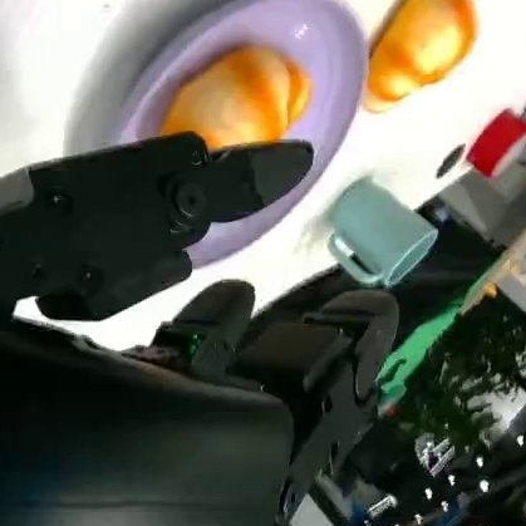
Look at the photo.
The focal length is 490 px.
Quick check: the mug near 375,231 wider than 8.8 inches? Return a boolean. False
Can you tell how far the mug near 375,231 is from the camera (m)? 0.50 meters
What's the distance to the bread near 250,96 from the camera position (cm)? 25 centimeters
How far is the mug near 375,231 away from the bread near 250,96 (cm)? 27 centimeters
